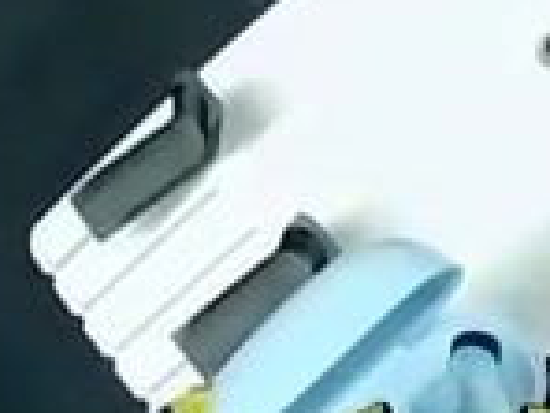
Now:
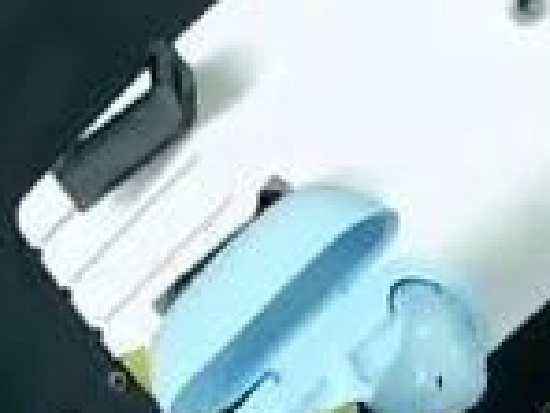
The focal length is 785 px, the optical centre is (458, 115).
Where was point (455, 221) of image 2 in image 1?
[486, 261]
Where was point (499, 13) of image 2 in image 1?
[526, 54]
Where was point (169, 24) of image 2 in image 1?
[192, 54]
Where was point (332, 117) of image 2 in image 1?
[356, 154]
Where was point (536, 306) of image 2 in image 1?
out of view
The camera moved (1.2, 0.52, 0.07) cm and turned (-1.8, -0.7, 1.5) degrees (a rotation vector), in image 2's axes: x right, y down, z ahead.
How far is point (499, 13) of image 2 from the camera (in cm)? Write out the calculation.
In image 1: (526, 54)
Lens distortion: small
Corrected for the turn = (526, 54) rotated by (1.8, 0.7, -1.5) degrees = (534, 27)
Parallax in x = 534 - 499 = 35 px
Pixels from centre = 534 - 458 = 76 px
Depth = (focal length * move right - pixels from centre * move ahead) / parallax = (785 * 1.2 - 76 * 0.07) / 35 = (942 - 5.32) / 35 = 936.68 / 35 = 26.8 cm
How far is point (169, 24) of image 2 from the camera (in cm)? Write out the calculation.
In image 1: (192, 54)
Lens distortion: too large to triangulate
Depth ~ 28.8 cm
